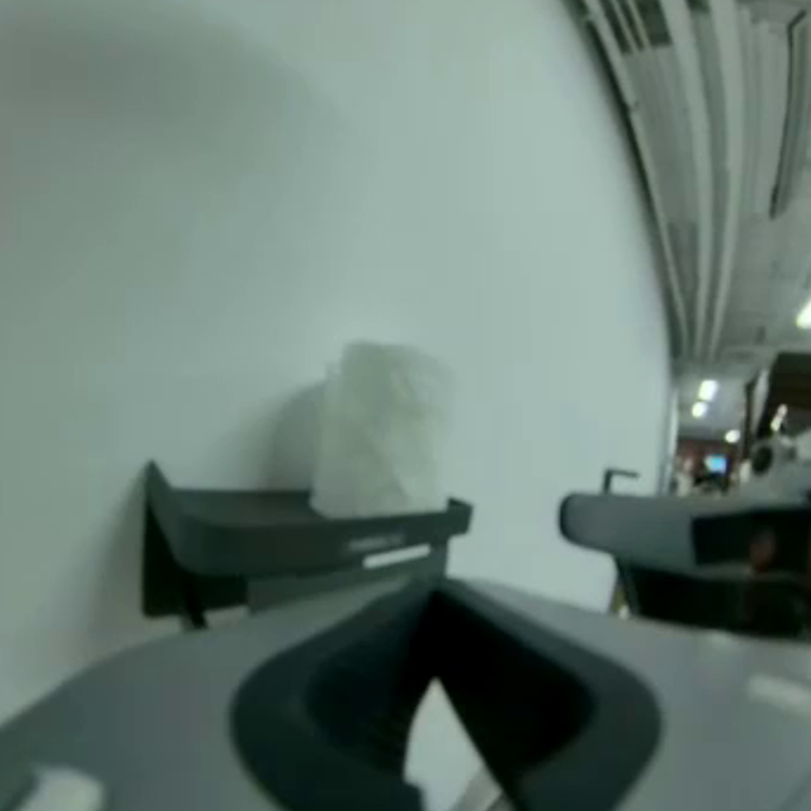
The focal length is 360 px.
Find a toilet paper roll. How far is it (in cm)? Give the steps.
Position in the image: (388, 400)
Edge pixels: (321, 428), (449, 436)
Apparent size = √((449 − 321)² + (436 − 428)²) = 128 px
Actual size ≈ 7.3 cm
Depth = focal length × actual size / apparent size = 360 × 7.3 / 128 = 20.5 cm
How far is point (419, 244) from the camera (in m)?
0.316
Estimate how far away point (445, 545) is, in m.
0.211
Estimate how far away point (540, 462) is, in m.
0.585
